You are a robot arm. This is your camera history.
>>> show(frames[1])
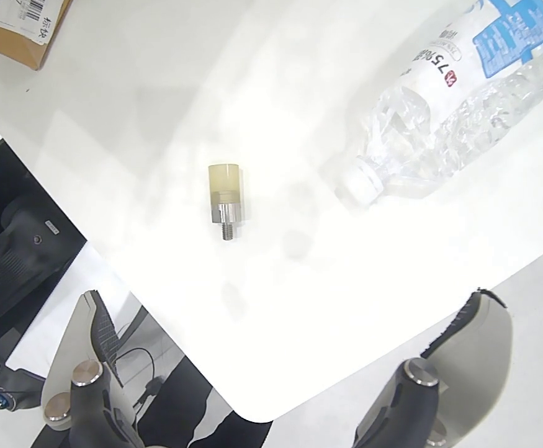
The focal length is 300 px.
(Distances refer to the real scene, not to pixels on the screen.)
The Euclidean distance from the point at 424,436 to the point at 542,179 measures twenty-six centimetres.
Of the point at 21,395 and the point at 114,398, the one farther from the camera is the point at 21,395.
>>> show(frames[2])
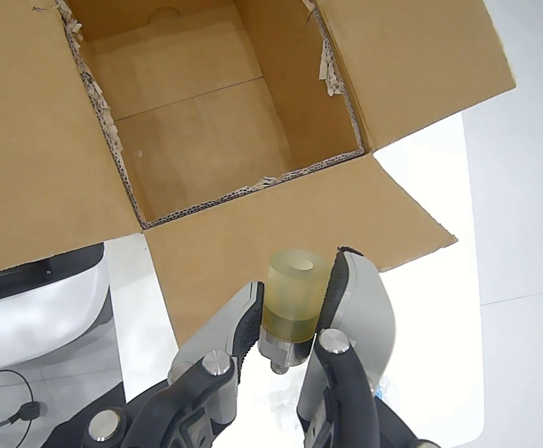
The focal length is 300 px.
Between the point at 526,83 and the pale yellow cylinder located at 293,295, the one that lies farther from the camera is the point at 526,83.
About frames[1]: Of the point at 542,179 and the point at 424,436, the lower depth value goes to the point at 424,436.
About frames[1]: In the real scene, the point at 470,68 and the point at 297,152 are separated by thirteen centimetres, point to point.
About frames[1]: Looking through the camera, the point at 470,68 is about nineteen centimetres away.
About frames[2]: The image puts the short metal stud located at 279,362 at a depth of eleven centimetres.
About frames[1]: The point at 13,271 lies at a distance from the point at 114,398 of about seventy-eight centimetres.
